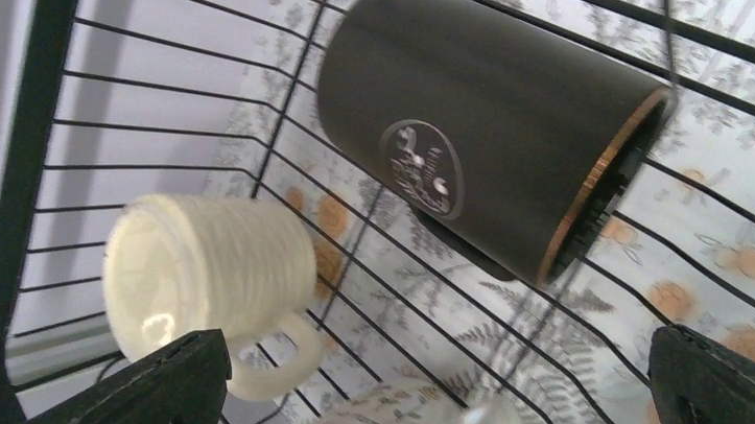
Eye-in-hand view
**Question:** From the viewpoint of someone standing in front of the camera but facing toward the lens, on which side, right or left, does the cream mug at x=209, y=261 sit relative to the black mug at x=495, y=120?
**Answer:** right

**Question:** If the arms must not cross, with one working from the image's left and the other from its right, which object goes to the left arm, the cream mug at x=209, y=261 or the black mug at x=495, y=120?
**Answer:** the cream mug

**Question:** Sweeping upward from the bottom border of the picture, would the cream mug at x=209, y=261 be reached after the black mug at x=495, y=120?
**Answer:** no

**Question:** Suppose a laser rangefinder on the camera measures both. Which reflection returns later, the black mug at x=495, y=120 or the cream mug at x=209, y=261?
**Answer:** the cream mug

